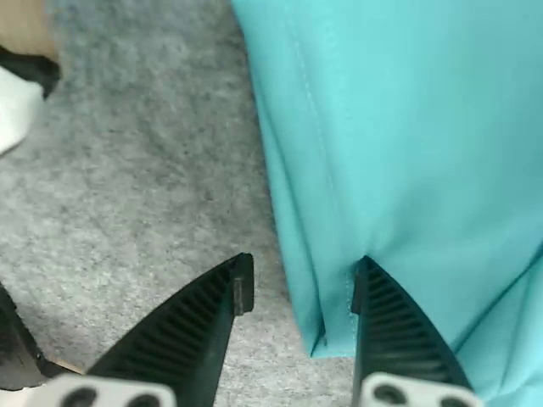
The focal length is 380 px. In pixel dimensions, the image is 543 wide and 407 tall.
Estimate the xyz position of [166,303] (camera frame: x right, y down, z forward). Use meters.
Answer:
(-0.030, 0.026, 0.100)

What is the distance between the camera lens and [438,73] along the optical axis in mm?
84

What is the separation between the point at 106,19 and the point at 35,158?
4.8cm

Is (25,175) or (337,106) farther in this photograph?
(25,175)

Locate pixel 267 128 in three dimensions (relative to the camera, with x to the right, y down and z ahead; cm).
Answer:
(-0.3, -1.9, 9.5)

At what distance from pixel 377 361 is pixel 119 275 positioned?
0.093 meters

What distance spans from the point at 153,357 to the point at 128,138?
5.5 cm

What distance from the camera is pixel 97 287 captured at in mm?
140

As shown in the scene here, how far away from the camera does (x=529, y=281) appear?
11.7 centimetres

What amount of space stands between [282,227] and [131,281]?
0.203 feet

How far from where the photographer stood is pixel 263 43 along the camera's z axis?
0.082m

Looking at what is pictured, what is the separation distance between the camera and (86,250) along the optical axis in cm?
12.9

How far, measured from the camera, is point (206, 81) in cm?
9.0

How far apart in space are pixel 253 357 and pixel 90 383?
92 mm

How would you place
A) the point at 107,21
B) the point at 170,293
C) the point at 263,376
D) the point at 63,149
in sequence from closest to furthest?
the point at 107,21
the point at 63,149
the point at 170,293
the point at 263,376

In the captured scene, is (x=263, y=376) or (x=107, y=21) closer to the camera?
(x=107, y=21)

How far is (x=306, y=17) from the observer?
0.262 ft

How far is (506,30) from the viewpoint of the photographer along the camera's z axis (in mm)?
78

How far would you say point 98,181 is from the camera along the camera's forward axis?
0.111 meters

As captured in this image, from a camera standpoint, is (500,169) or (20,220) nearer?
(500,169)

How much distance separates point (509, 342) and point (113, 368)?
0.412 feet

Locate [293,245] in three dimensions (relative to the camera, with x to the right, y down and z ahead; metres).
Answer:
(0.004, 0.013, 0.116)

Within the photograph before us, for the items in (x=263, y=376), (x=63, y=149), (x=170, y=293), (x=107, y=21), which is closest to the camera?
(x=107, y=21)
